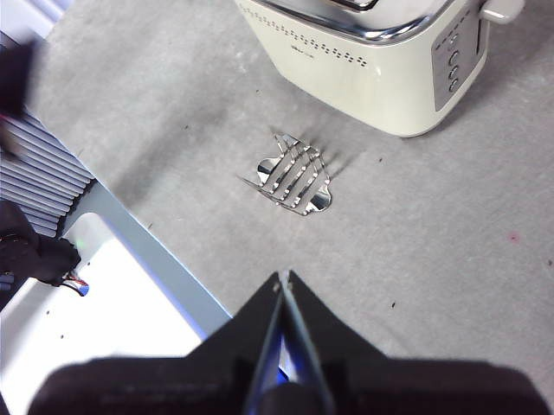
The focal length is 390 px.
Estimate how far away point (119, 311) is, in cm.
56.0
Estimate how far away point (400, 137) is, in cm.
44.1
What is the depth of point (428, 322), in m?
0.382
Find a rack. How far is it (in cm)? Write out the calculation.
Pixel: (295, 172)
Edges: (278, 204), (314, 147)
Apparent span = sqrt((314 - 278)^2 + (204 - 147)^2) = 67 px
Actual span ≈ 8.5 cm
Depth = focal length * actual span / apparent span = 390 * 8.5 / 67 = 49.5 cm
